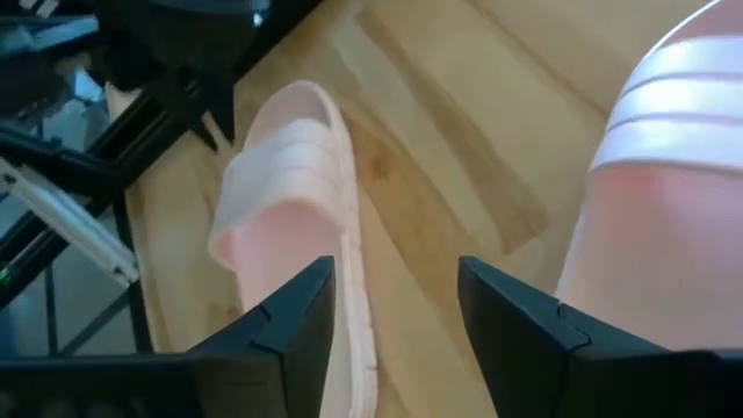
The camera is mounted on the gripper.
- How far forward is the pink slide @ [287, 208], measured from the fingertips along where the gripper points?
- 132 millimetres
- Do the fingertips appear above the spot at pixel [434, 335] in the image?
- yes
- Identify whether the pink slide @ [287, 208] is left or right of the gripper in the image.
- left
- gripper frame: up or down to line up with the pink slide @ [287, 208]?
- down
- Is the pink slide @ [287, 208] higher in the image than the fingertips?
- yes
